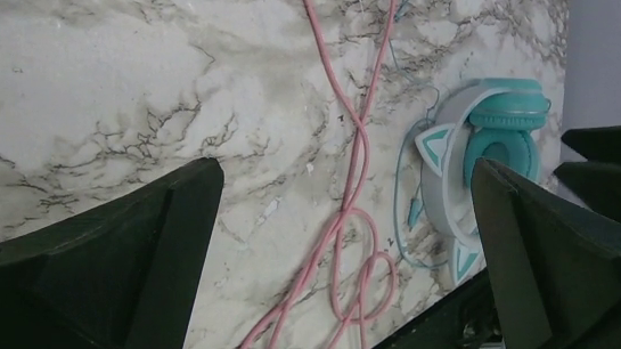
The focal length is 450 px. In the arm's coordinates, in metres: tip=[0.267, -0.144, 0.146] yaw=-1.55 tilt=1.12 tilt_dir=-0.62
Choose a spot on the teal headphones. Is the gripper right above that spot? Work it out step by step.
Teal headphones: pixel (504, 119)
Going straight down, the gripper lands at: (153, 139)
Offset right in the picture: about 0.340 m
Offset up in the picture: about -0.008 m, ignoring height (the point only appears above the landing spot because of the viewpoint)
Picture right, in the arm's axes = (cos(yaw), sin(yaw)) = (cos(-1.55), sin(-1.55)) = (0.021, -1.000)
Picture up, in the arm's axes = (-sin(yaw), cos(yaw)) = (1.000, 0.021)
Move = offset right * picture right + offset up * picture up = 0.340 * (0.021, -1.000) + (-0.008) * (1.000, 0.021) = (-0.001, -0.340) m
Goal = tip + move = (0.267, -0.144) + (-0.001, -0.340) = (0.266, -0.484) m
Length of the move = sqrt((-0.001)^2 + (-0.340)^2) = 0.340 m
Lined up (within 0.02 m)? 0.340 >= 0.02, so no
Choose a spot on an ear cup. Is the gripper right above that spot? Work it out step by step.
Ear cup: pixel (509, 147)
Going straight down, the gripper lands at: (153, 139)
Offset right in the picture: about 0.359 m
Offset up in the picture: about -0.040 m
Picture right, in the arm's axes = (cos(yaw), sin(yaw)) = (cos(-1.55), sin(-1.55)) = (0.021, -1.000)
Picture up, in the arm's axes = (-sin(yaw), cos(yaw)) = (1.000, 0.021)
Move = offset right * picture right + offset up * picture up = 0.359 * (0.021, -1.000) + (-0.040) * (1.000, 0.021) = (-0.032, -0.360) m
Goal = tip + move = (0.267, -0.144) + (-0.032, -0.360) = (0.235, -0.504) m
Length of the move = sqrt((-0.032)^2 + (-0.360)^2) = 0.361 m
Lined up (within 0.02 m)? 0.361 >= 0.02, so no
